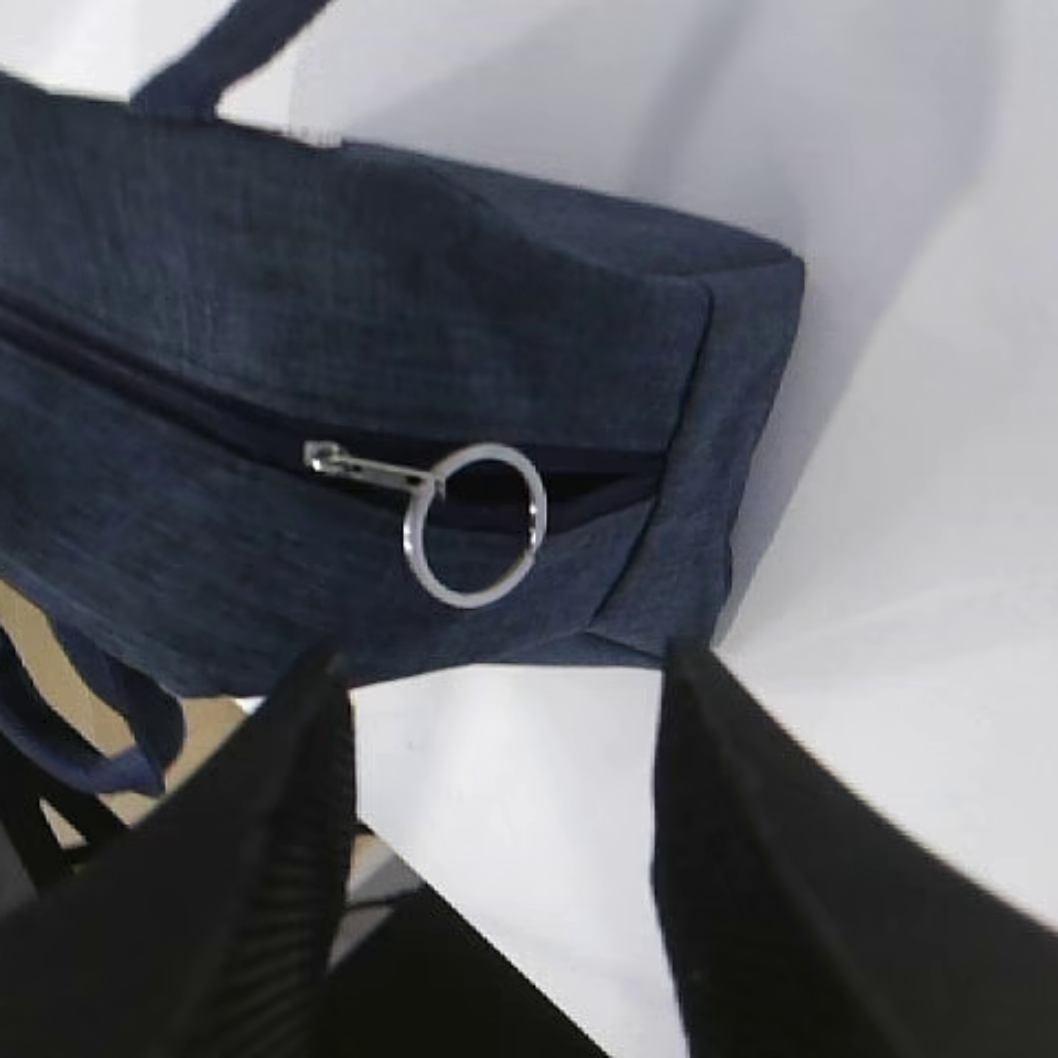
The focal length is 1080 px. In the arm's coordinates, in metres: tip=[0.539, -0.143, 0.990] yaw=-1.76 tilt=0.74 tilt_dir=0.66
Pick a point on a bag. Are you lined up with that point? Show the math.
Bag: at (252, 395)
Going straight down, the gripper lands at: (931, 597)
Error right in the image ≈ -0.077 m
Error up in the image ≈ 0.045 m
Image right, in the arm's axes = (cos(yaw), sin(yaw)) = (cos(-1.76), sin(-1.76)) = (-0.188, -0.982)
Image up, in the arm's axes = (-sin(yaw), cos(yaw)) = (0.982, -0.188)
Move = error right × image right + error up × image up = -0.077 × (-0.188, -0.982) + 0.045 × (0.982, -0.188) = (0.059, 0.067) m
New position = tip + move = (0.539, -0.143) + (0.059, 0.067) = (0.598, -0.076) m
Length of the move = √(0.059² + 0.067²) = 0.089 m
Lined up (within 0.02 m)? 0.089 ≥ 0.02, so no
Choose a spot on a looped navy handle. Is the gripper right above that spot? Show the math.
Looped navy handle: at (7, 695)
Going straight down, the gripper lands at: (931, 597)
Error right in the image ≈ -0.230 m
Error up in the image ≈ -0.027 m
Image right, in the arm's axes = (cos(yaw), sin(yaw)) = (cos(-1.76), sin(-1.76)) = (-0.188, -0.982)
Image up, in the arm's axes = (-sin(yaw), cos(yaw)) = (0.982, -0.188)
Move = error right × image right + error up × image up = -0.230 × (-0.188, -0.982) + (-0.027) × (0.982, -0.188) = (0.017, 0.231) m
New position = tip + move = (0.539, -0.143) + (0.017, 0.231) = (0.556, 0.088) m
Length of the move = √(0.017² + 0.231²) = 0.232 m
Lined up (within 0.02 m)? 0.232 ≥ 0.02, so no
